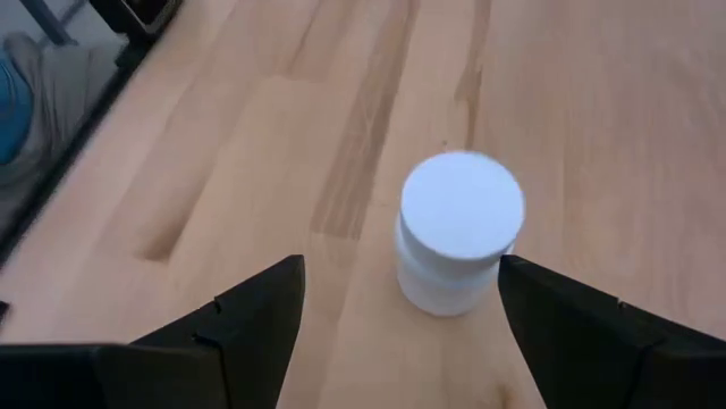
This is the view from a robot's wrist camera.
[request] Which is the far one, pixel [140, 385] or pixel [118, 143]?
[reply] Pixel [118, 143]
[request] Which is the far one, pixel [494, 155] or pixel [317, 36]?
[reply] Pixel [317, 36]
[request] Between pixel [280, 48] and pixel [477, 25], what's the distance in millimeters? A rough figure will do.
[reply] Approximately 132 mm
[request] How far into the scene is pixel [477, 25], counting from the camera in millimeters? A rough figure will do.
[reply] Approximately 241 mm
